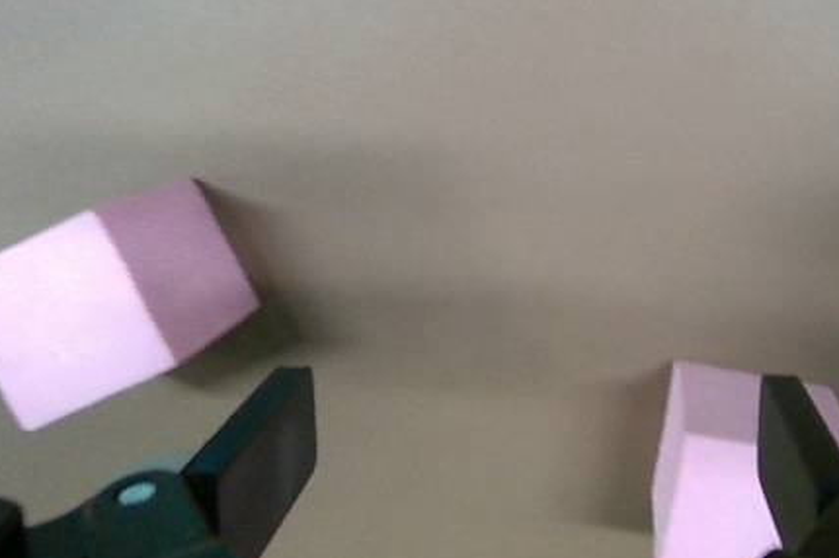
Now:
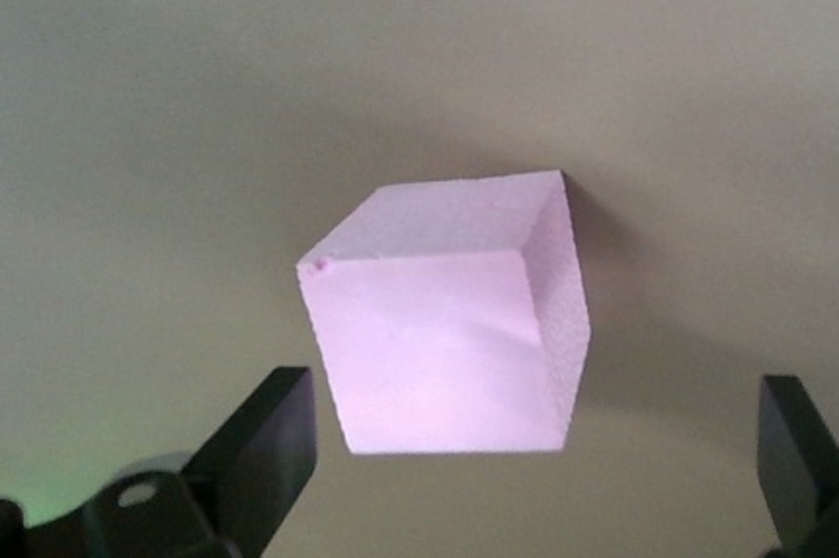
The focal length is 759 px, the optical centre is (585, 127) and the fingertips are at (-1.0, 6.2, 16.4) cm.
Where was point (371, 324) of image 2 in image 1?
[10, 311]
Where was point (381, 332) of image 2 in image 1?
[19, 316]
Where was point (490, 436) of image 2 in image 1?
[124, 375]
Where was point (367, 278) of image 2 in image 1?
out of view
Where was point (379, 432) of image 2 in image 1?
[44, 403]
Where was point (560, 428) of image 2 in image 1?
[174, 349]
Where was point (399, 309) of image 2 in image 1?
[25, 293]
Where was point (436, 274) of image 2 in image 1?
[42, 255]
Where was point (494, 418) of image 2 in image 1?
[122, 358]
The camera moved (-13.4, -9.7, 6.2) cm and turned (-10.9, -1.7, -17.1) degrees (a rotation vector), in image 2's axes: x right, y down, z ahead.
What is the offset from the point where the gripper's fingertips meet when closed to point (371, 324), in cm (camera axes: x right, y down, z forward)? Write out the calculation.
In image 1: (10, 311)
Lens distortion: small
With the camera's turn undone = (10, 311) rotated by (10.9, 1.7, 17.1) degrees = (41, -4)
Shift in x = 41 - 371 = -330 px
Pixels from centre = 41 - 585 = -544 px
Depth = (focal length * move right - pixels from centre * move ahead) / shift = (759 * (-13.4) - (-544) * 6.2) / (-330) = (-10170.6 - (-3372.8)) / (-330) = -6797.8 / (-330) = 20.6 cm
Right of the camera = (x - centre x) * depth / focal length = (371 - 585) * 20.6 / 759 = -5.8 cm
Down from the camera = (y - centre y) * depth / focal length = (324 - 127) * 20.6 / 759 = 5.3 cm
From the fingertips = (right, down, depth) - fingertips = (-5.8, 5.3, 20.6) - (-1.0, 6.2, 16.4) = (-4.8, -0.9, 4.2) cm
Between the fingers? no
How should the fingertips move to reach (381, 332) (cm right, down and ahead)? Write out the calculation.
In image 1: (19, 316)
Lens distortion: small
With the camera's turn undone = (19, 316) rotated by (10.9, 1.7, 17.1) degrees = (49, 3)
Shift in x = 49 - 381 = -332 px
Pixels from centre = 49 - 585 = -536 px
Depth = (focal length * move right - pixels from centre * move ahead) / shift = (759 * (-13.4) - (-536) * 6.2) / (-332) = (-10170.6 - (-3323.2)) / (-332) = -6847.4 / (-332) = 20.6 cm
Right of the camera = (x - centre x) * depth / focal length = (381 - 585) * 20.6 / 759 = -5.5 cm
Down from the camera = (y - centre y) * depth / focal length = (332 - 127) * 20.6 / 759 = 5.6 cm
From the fingertips = (right, down, depth) - fingertips = (-5.5, 5.6, 20.6) - (-1.0, 6.2, 16.4) = (-4.5, -0.6, 4.2) cm
Between the fingers? no
